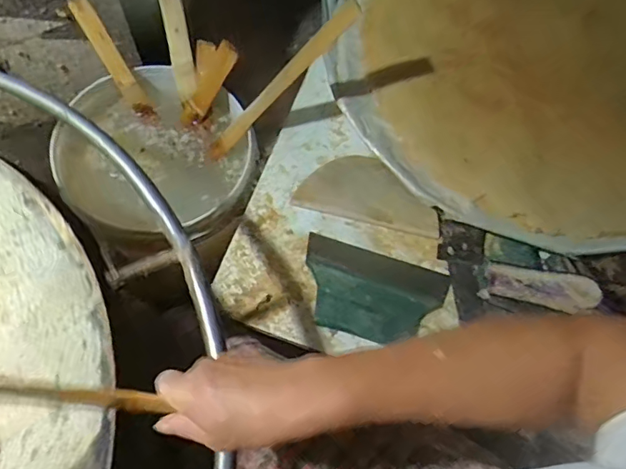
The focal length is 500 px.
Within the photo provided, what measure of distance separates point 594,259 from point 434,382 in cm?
43.6

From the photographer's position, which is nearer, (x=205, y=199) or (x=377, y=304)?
(x=377, y=304)

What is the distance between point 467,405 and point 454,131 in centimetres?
49.9

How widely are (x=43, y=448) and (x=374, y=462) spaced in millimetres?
299

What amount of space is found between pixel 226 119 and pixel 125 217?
23.0cm

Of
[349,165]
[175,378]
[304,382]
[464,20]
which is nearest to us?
[304,382]

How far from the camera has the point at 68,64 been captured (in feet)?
2.84

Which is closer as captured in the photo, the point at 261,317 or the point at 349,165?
the point at 261,317

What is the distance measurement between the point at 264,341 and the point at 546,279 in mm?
361

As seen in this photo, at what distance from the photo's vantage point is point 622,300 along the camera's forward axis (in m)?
0.69

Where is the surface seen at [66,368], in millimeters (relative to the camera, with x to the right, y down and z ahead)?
(-212, 115, 432)

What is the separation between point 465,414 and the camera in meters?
0.36

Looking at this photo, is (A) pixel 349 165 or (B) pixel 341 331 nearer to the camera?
(B) pixel 341 331

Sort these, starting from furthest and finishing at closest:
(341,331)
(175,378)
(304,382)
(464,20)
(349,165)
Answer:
1. (464,20)
2. (349,165)
3. (341,331)
4. (175,378)
5. (304,382)

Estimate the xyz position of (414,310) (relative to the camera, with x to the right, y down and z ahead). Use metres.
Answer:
(0.134, 0.100, 0.664)

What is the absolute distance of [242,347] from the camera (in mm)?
581

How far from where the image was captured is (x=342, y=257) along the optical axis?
0.70 metres

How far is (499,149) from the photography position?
0.81m

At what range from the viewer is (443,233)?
715 millimetres

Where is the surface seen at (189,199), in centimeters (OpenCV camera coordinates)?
(-18.2, -5.1, 74.5)

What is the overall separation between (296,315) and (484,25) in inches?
21.86

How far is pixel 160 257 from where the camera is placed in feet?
1.63

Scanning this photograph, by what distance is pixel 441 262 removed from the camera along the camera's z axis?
70.1cm
